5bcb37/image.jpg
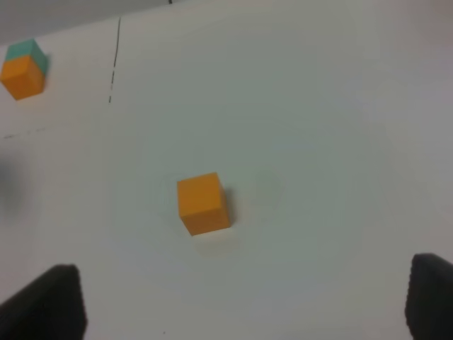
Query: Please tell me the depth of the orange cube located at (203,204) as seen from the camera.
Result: 38.1 cm
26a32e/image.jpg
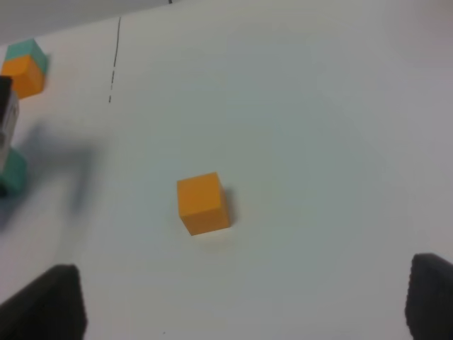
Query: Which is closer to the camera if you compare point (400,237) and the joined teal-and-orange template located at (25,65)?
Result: point (400,237)
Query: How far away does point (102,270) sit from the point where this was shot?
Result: 40.4 cm
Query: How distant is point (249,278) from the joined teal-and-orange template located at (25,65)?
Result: 44.4 cm
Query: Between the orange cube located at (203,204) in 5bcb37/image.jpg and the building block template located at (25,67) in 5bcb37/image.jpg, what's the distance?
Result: 37.6 cm
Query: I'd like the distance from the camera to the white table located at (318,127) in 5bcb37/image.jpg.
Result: 46.6 cm
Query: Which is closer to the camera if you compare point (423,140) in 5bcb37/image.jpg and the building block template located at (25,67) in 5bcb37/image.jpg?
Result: point (423,140) in 5bcb37/image.jpg
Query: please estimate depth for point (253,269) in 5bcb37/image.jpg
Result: 37.5 cm
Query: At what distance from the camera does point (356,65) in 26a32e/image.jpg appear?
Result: 51.9 cm
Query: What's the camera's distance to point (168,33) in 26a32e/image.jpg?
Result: 64.8 cm
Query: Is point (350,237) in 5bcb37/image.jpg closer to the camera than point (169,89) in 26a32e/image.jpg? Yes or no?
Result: yes
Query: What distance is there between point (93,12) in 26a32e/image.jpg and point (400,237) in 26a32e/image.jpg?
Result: 59.1 cm
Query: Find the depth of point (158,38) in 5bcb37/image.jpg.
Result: 64.3 cm
